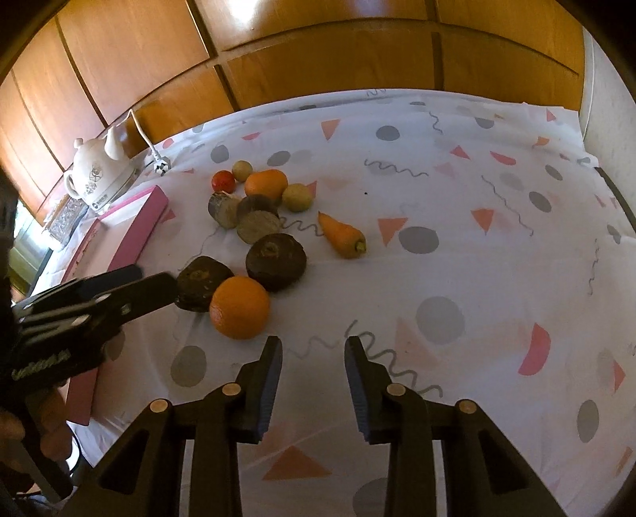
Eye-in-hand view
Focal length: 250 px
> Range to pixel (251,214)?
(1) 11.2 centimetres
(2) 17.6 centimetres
2
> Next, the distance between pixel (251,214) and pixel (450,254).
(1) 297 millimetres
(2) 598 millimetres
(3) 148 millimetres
3
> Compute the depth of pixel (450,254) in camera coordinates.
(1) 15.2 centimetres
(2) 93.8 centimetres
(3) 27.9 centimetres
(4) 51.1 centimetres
1
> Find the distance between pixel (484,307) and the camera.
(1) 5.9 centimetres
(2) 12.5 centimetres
2
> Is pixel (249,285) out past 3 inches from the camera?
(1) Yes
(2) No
1
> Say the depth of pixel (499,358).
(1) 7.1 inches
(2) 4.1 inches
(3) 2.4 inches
2
